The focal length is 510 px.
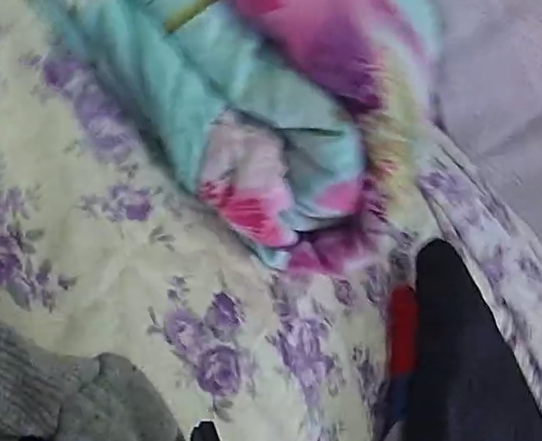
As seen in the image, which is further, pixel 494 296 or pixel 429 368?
pixel 494 296

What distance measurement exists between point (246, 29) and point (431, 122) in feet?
1.479

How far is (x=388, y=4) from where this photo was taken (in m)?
0.317

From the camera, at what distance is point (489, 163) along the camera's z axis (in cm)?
62.5

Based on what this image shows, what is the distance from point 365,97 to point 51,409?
0.174 metres

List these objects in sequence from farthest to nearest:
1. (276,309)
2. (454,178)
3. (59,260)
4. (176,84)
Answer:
(454,178) > (276,309) > (176,84) > (59,260)

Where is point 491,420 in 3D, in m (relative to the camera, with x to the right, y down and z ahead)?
(0.168, 0.130, 0.328)

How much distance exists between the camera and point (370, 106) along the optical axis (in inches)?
8.49

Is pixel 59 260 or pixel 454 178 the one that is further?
pixel 454 178

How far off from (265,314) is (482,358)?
20.8 cm

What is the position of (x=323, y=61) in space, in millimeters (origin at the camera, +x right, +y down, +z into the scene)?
(25, -67, 213)

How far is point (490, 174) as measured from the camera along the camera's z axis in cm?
62.7

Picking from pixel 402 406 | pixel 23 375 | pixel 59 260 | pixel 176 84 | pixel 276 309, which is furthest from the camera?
pixel 402 406

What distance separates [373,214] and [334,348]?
100 millimetres

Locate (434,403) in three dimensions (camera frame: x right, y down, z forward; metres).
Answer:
(0.108, 0.107, 0.299)

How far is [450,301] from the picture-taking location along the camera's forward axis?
0.369 m

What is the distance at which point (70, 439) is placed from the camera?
0.093m

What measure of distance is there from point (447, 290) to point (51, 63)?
12.34 inches

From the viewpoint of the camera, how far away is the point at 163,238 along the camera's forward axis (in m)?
0.201

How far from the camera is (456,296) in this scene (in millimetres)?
373

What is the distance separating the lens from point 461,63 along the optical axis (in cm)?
56.5

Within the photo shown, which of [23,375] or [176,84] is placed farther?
[176,84]

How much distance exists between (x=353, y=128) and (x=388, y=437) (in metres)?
0.201
